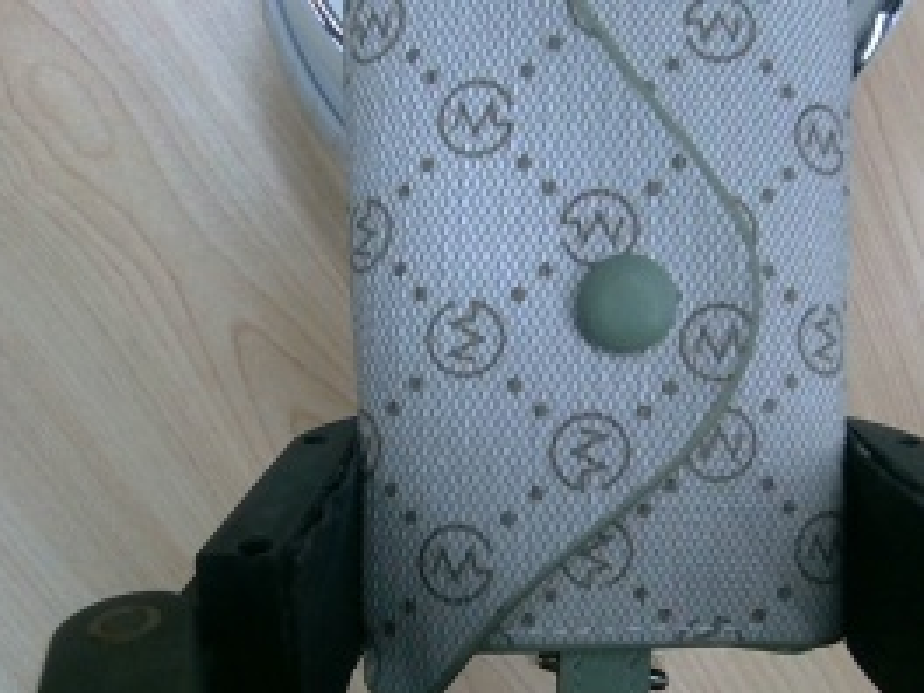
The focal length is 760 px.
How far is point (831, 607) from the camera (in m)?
0.09
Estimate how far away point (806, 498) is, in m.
0.08
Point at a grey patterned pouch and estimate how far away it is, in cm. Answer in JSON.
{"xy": [593, 316], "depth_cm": 7.8}
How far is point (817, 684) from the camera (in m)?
0.29
